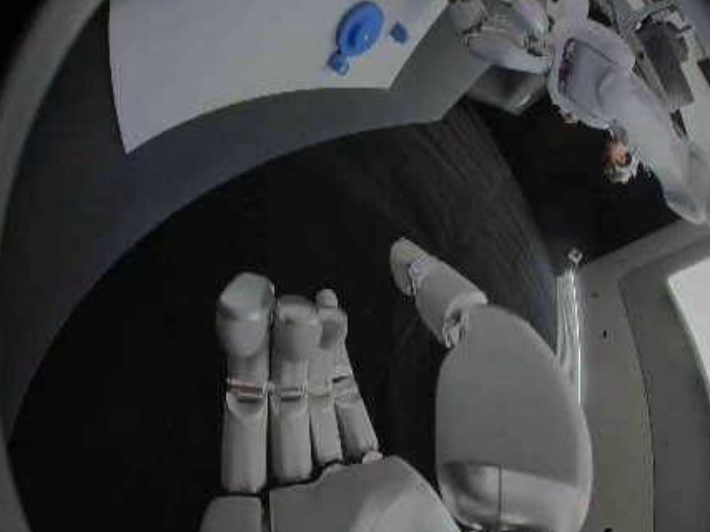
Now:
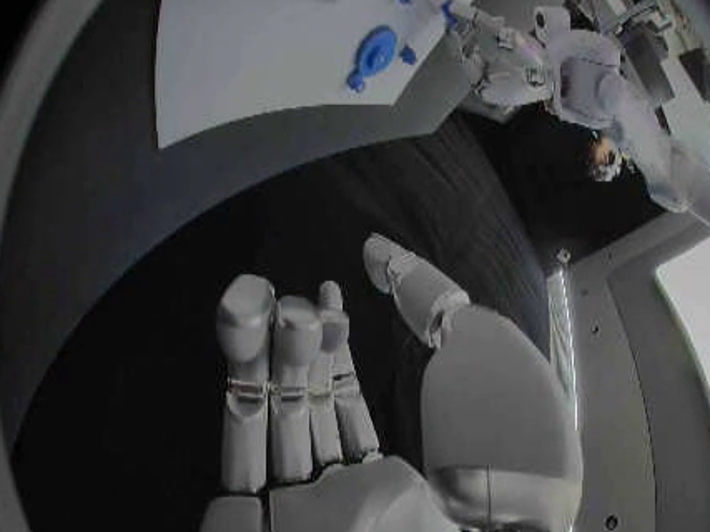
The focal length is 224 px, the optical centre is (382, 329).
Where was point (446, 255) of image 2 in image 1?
[452, 248]
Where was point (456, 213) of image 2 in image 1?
[464, 206]
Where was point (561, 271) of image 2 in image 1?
[571, 272]
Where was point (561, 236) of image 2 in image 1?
[573, 236]
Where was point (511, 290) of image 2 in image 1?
[519, 287]
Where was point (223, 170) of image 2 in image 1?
[196, 165]
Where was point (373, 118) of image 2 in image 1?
[367, 103]
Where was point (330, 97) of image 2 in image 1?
[310, 80]
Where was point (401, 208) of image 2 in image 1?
[406, 198]
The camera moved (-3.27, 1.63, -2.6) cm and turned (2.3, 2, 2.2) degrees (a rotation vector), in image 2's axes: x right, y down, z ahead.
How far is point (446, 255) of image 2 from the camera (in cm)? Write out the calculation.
In image 1: (452, 248)
Lens distortion: too large to triangulate
Estimated depth: about 115.1 cm
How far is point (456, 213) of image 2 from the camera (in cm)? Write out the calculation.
In image 1: (464, 206)
Lens distortion: too large to triangulate
Estimated depth: about 133.9 cm
